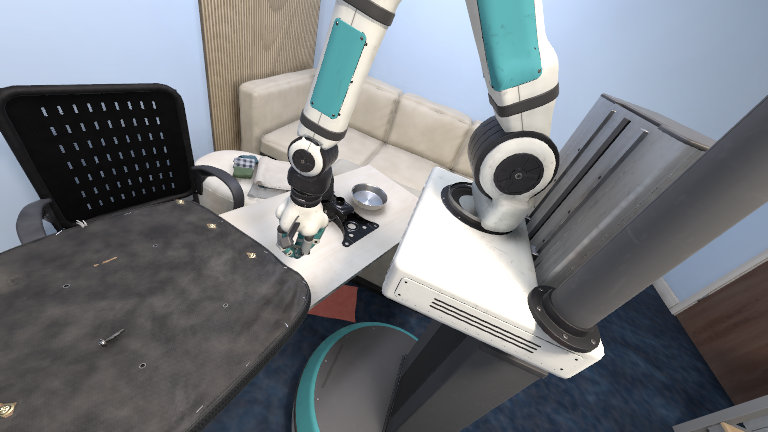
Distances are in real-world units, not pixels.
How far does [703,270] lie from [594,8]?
2181 millimetres

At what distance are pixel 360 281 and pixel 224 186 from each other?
87.7cm

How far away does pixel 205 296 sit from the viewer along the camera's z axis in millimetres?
604

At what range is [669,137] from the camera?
0.951ft

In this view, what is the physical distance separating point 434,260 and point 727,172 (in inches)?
10.56

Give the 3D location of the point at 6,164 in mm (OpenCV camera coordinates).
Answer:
(-1293, -176, 951)

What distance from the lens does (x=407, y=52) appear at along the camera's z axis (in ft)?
7.227

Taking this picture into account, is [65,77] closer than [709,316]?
Yes

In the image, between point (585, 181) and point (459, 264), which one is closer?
point (459, 264)

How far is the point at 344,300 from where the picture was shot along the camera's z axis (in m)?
1.538

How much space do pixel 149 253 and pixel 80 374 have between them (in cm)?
26.1

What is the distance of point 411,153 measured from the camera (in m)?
2.281

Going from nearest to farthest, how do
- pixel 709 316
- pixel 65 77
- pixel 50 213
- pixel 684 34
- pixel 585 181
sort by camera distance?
pixel 585 181, pixel 50 213, pixel 65 77, pixel 684 34, pixel 709 316

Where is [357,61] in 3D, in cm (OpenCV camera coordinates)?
(-3.5, -20.5, 36.9)

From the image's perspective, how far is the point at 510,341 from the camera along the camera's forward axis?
36.2 cm

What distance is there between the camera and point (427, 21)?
2.057 m

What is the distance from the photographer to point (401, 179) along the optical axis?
1885mm

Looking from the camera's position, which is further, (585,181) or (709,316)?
(709,316)

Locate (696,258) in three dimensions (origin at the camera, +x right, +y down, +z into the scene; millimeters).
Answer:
(2596, 353, 2308)

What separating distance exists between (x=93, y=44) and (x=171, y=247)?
98.5 cm

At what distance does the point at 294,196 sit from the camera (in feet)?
1.700

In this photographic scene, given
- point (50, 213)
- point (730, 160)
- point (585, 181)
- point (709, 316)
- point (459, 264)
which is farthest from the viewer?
point (709, 316)

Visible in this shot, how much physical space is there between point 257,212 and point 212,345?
482 mm
